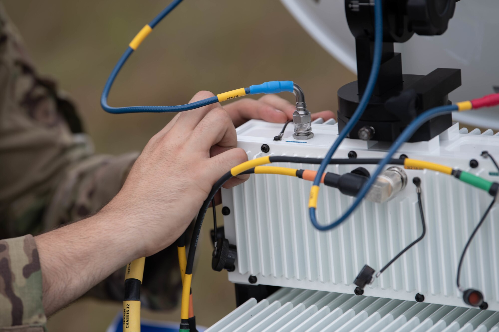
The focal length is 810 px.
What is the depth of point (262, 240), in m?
0.872
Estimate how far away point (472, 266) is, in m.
0.772
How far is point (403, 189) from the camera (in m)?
0.780
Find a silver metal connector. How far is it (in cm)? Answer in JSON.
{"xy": [301, 116], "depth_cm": 84.7}
